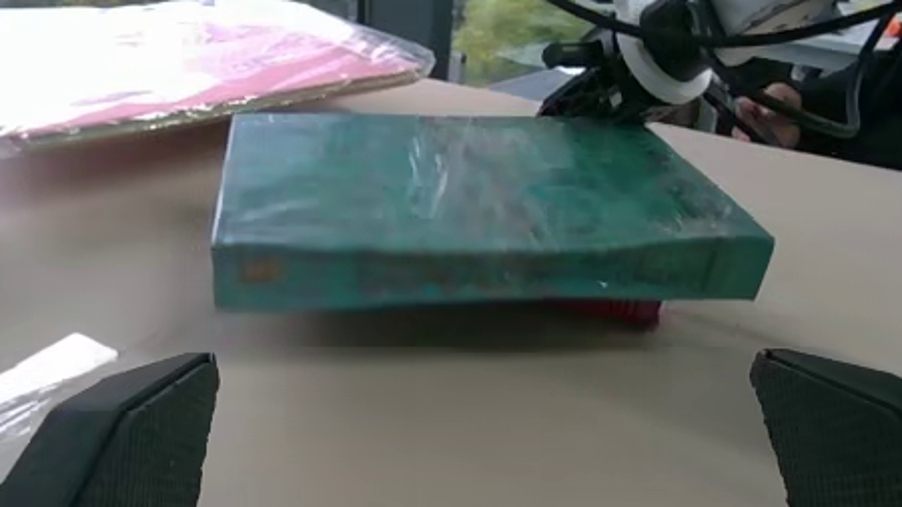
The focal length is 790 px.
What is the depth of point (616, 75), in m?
0.421
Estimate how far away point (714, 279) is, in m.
0.330
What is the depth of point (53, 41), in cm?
55.7
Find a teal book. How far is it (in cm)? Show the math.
Position in the image: (345, 209)
Opposite edges: (217, 212), (744, 212)
Size in pixels = 744 - 217 = 527 px
Physical size ~ 22.4 cm
Depth = focal length * physical size / size in pixels = 790 * 22.4 / 527 = 33.6 cm
